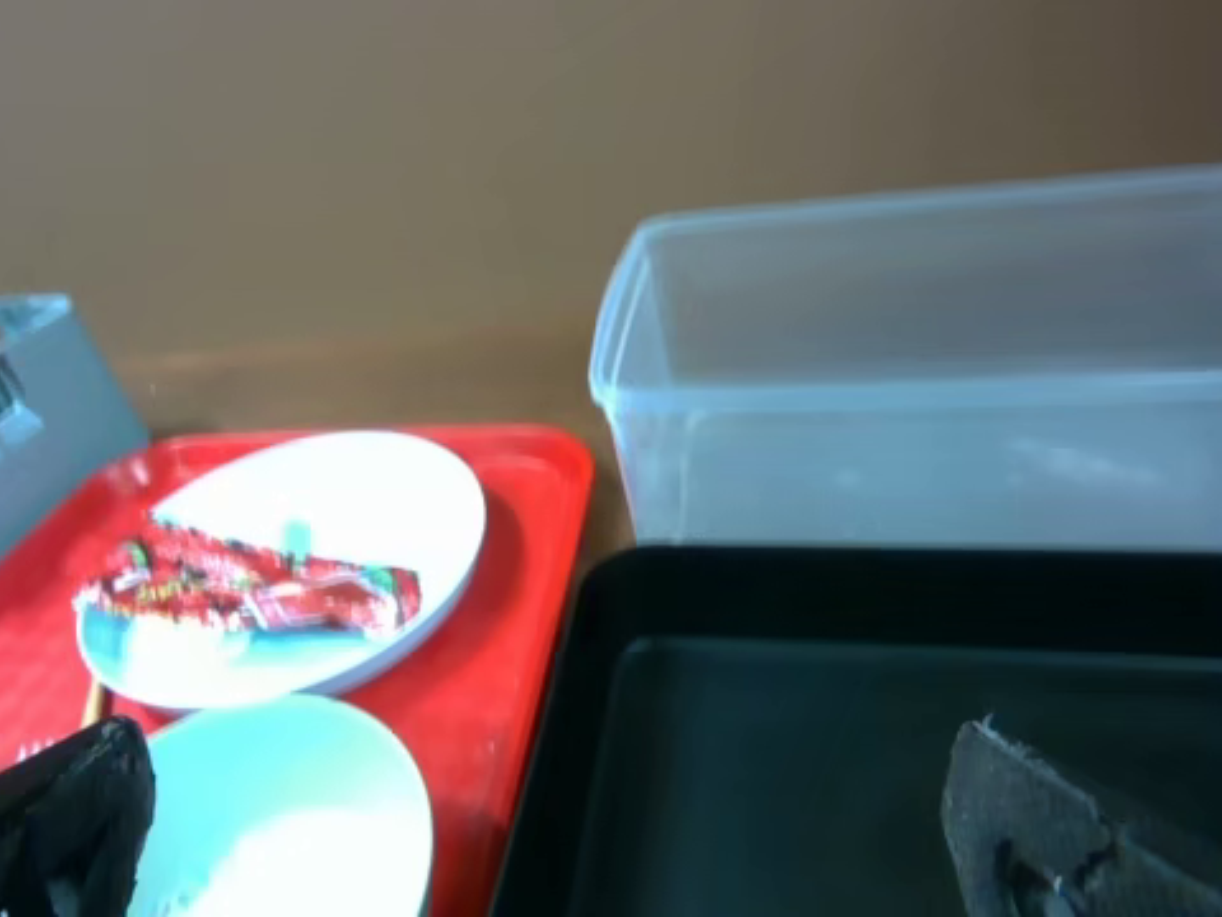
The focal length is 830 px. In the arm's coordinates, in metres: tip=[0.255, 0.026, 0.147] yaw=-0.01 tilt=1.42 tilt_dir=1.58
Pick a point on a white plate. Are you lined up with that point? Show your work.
White plate: pixel (383, 492)
Where the gripper would land, going straight down: below the picture
Gap right in the picture ≈ -0.109 m
Gap up in the picture ≈ 0.281 m
Picture right, in the arm's axes = (cos(yaw), sin(yaw)) = (cos(-0.01), sin(-0.01)) = (1.000, -0.010)
Picture up, in the arm's axes = (-sin(yaw), cos(yaw)) = (0.010, 1.000)
Move = gap right × picture right + gap up × picture up = -0.109 × (1.000, -0.010) + 0.281 × (0.010, 1.000) = (-0.106, 0.282) m
New position = tip + move = (0.255, 0.026) + (-0.106, 0.282) = (0.149, 0.308) m
Length of the move = √((-0.106)² + 0.282²) = 0.301 m
Lined up (within 0.02 m)? 0.301 ≥ 0.02, so no
